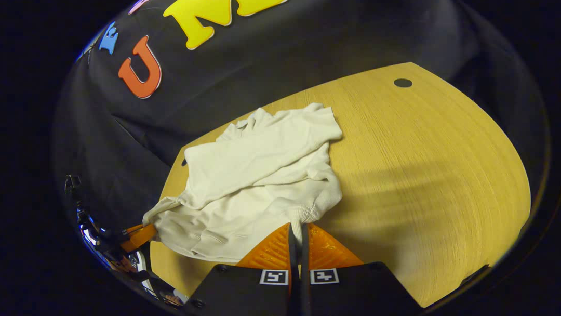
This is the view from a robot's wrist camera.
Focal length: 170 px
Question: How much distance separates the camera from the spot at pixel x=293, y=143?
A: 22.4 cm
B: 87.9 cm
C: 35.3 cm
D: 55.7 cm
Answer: C

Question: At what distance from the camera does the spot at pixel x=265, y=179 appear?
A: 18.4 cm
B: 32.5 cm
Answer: B

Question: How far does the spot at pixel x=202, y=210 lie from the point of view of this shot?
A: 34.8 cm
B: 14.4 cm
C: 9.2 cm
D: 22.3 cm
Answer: A

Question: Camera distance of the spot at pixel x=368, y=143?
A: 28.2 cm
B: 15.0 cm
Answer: A

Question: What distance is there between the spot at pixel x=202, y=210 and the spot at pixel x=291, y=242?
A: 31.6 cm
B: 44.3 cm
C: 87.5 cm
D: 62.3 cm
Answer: A

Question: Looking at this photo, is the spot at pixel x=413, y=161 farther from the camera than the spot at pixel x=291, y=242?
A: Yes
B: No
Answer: A

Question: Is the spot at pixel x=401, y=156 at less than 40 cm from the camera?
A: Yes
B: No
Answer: A

